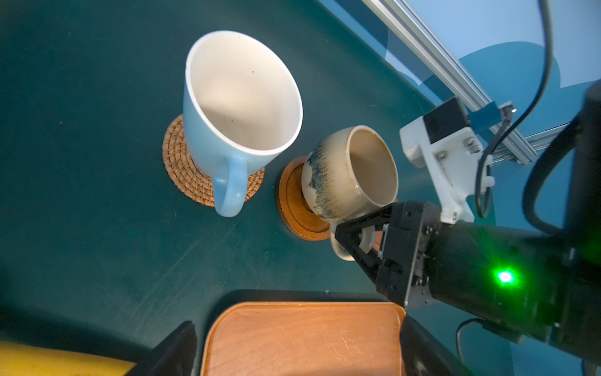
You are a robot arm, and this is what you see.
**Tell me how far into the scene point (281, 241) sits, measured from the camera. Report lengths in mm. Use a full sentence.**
Along the camera's viewing axis, point (281, 241) is 258mm out.

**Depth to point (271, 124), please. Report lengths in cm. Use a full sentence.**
Along the camera's viewing axis, point (271, 124) is 18.6cm out.

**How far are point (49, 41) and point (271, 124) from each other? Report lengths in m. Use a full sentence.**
The distance from point (49, 41) to point (271, 124) is 0.194m.

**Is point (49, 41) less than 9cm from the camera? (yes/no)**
no

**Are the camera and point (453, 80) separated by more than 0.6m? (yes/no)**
no

